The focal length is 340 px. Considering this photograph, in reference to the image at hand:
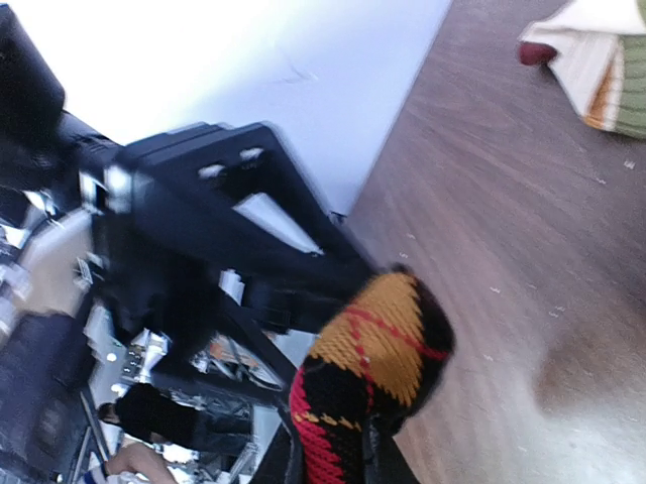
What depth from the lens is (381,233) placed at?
42.9 centimetres

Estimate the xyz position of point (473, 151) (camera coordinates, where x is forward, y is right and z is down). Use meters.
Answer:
(0.287, 0.133, -0.081)

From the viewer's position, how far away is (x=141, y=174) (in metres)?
0.079

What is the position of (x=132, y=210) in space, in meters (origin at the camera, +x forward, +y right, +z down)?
(0.086, -0.055, -0.008)

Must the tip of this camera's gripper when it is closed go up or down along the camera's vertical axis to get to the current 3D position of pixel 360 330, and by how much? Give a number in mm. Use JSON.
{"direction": "up", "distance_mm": 32}

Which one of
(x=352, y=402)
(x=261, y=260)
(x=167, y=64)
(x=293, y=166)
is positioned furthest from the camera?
(x=167, y=64)

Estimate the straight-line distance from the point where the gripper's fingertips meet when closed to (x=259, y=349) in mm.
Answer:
83

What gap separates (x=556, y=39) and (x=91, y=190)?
11.36 inches

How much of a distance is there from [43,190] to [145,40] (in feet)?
1.471

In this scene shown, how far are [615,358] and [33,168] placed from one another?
0.302 meters

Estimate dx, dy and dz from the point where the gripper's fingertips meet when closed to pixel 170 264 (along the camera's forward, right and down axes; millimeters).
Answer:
(30, -62, -45)

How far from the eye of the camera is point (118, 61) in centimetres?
43.7

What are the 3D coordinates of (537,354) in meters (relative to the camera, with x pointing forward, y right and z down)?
(0.173, 0.127, 0.070)

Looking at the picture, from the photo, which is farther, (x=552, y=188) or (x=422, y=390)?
(x=552, y=188)

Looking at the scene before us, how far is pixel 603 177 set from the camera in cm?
15.5

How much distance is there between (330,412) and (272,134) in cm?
9.7

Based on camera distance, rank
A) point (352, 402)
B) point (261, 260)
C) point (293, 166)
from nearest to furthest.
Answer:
point (352, 402) → point (261, 260) → point (293, 166)

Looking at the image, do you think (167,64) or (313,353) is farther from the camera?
(167,64)

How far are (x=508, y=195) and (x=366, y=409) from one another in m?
0.218

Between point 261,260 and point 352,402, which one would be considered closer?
point 352,402

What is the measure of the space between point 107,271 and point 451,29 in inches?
17.97

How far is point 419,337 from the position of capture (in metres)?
0.082

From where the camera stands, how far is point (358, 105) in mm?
527

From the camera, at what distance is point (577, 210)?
0.171 m

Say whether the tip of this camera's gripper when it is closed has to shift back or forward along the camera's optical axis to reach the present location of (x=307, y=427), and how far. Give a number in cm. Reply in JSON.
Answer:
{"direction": "back", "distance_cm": 2.4}

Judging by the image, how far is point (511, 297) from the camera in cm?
20.8

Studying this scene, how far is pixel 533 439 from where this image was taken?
0.501 feet
